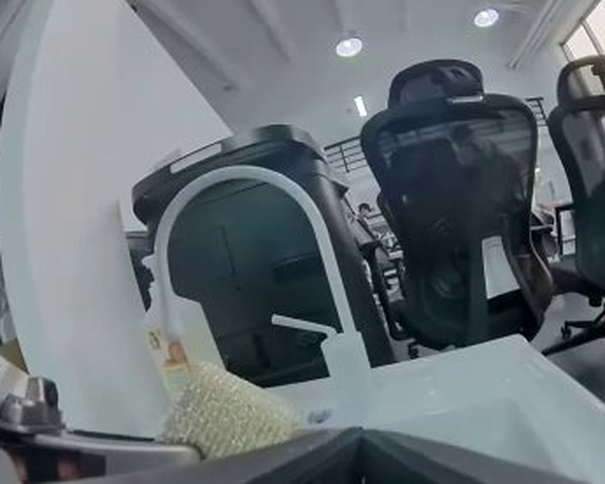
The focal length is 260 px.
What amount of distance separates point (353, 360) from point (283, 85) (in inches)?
238.14

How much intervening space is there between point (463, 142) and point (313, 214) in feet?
1.737

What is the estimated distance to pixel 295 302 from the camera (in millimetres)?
589

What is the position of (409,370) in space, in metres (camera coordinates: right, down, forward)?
(0.154, 0.190, 0.337)

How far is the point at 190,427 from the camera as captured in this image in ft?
0.500

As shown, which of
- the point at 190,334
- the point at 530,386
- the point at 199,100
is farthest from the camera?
the point at 199,100

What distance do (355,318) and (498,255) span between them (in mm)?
416

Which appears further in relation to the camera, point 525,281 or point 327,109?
point 327,109

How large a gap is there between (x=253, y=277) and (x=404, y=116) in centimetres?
52.1

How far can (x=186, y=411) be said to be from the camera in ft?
0.522

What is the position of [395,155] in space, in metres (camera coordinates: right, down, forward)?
(0.221, -0.224, 0.637)

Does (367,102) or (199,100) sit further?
(367,102)

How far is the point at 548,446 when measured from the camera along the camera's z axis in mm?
117

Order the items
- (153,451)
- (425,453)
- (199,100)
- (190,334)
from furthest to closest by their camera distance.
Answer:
1. (199,100)
2. (190,334)
3. (153,451)
4. (425,453)

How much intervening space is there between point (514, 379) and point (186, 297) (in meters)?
0.684

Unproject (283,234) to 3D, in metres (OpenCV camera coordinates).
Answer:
(-0.043, -0.018, 0.611)

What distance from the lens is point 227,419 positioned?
16.0 centimetres

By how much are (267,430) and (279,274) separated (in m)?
0.444

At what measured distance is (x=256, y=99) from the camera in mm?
5447

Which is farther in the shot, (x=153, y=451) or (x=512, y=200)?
(x=512, y=200)

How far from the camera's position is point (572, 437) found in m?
0.104

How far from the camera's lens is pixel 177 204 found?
31.6 centimetres

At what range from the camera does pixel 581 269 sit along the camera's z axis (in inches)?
22.46
